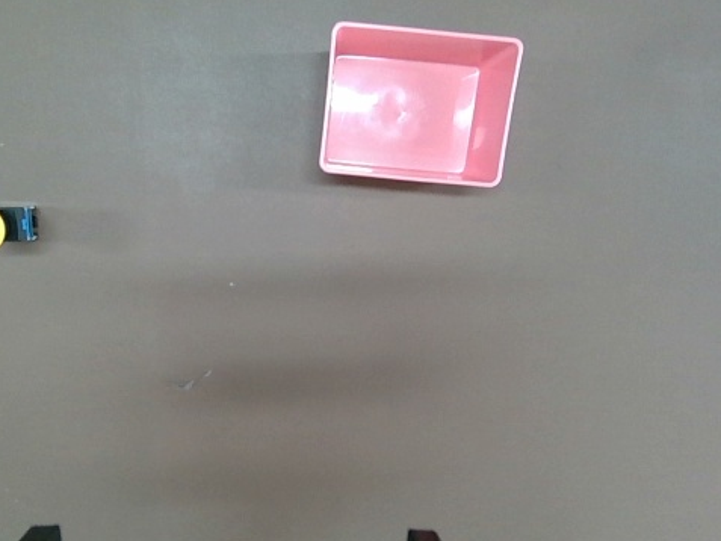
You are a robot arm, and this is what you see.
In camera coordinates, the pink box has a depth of 50.8 centimeters.
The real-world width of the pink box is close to 15.1 centimeters.
